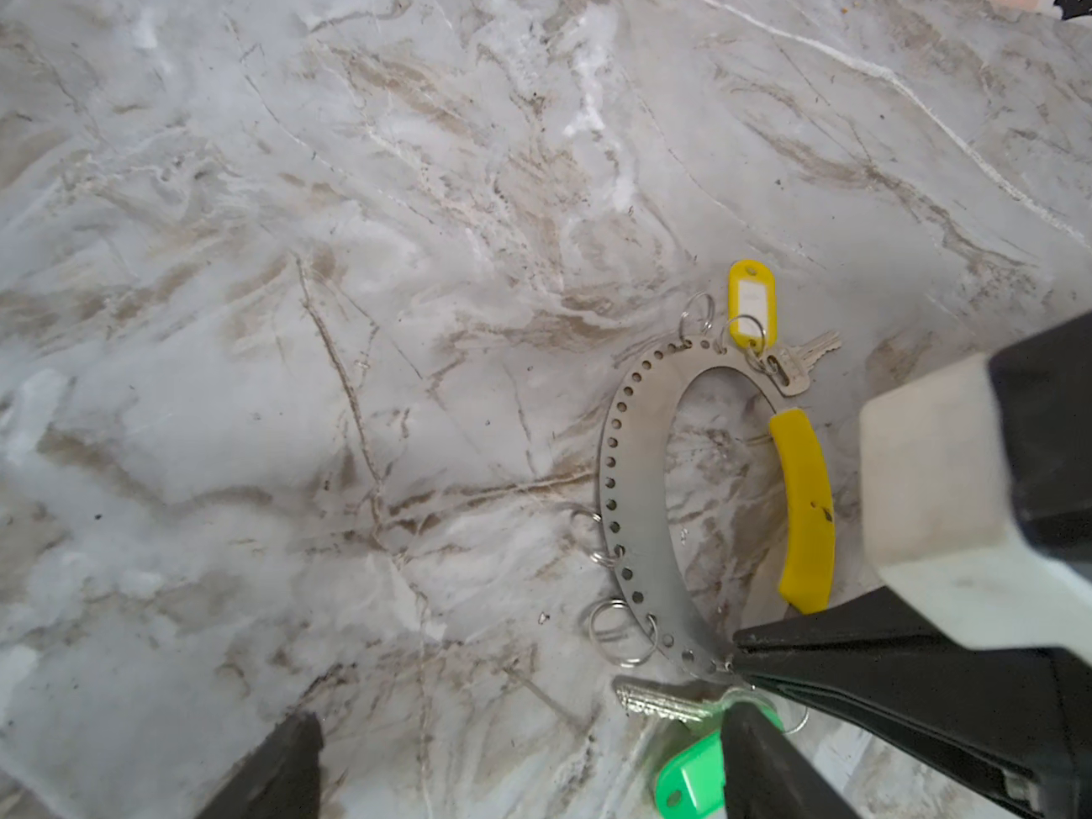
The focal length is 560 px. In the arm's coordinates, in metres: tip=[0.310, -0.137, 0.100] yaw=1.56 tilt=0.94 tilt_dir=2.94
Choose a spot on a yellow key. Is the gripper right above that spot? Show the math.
Yellow key: pixel (799, 359)
Spot straight below the gripper: (436, 734)
Offset right in the image: about 0.162 m
Offset up in the image: about 0.145 m
Image right, in the arm's axes = (cos(yaw), sin(yaw)) = (cos(1.56), sin(1.56)) = (0.011, 1.000)
Image up, in the arm's axes = (-sin(yaw), cos(yaw)) = (-1.000, 0.011)
Move = offset right * image right + offset up * image up = 0.162 * (0.011, 1.000) + 0.145 * (-1.000, 0.011) = (-0.143, 0.164) m
Goal = tip + move = (0.310, -0.137) + (-0.143, 0.164) = (0.167, 0.027) m
Distance to move = sqrt((-0.143)^2 + 0.164^2) = 0.218 m
Lined up (within 0.02 m)? 0.218 >= 0.02, so no
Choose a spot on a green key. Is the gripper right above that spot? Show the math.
Green key: pixel (659, 700)
Spot straight below the gripper: (436, 734)
Offset right in the image: about 0.076 m
Offset up in the image: about 0.009 m
Image right, in the arm's axes = (cos(yaw), sin(yaw)) = (cos(1.56), sin(1.56)) = (0.011, 1.000)
Image up, in the arm's axes = (-sin(yaw), cos(yaw)) = (-1.000, 0.011)
Move = offset right * image right + offset up * image up = 0.076 * (0.011, 1.000) + 0.009 * (-1.000, 0.011) = (-0.008, 0.076) m
Goal = tip + move = (0.310, -0.137) + (-0.008, 0.076) = (0.302, -0.061) m
Distance to move = sqrt((-0.008)^2 + 0.076^2) = 0.076 m
Lined up (within 0.02 m)? 0.076 >= 0.02, so no
